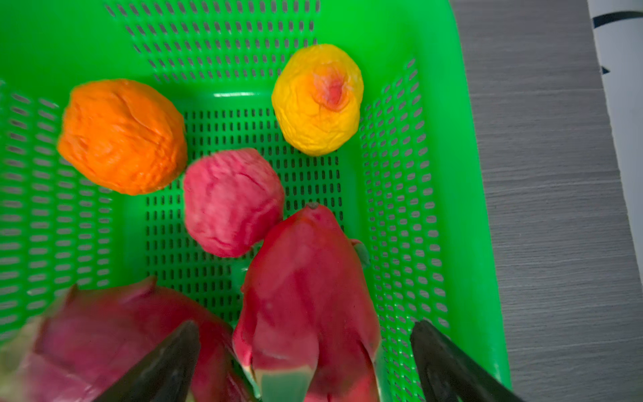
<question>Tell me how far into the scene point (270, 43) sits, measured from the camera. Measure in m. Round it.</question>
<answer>0.17</answer>
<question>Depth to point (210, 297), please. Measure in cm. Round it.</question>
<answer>19</answer>
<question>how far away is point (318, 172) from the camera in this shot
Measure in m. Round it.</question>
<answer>0.20</answer>
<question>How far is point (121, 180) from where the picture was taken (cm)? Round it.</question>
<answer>14</answer>
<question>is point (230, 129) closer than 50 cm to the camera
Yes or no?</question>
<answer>Yes.</answer>
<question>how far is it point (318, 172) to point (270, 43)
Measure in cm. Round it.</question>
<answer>10</answer>
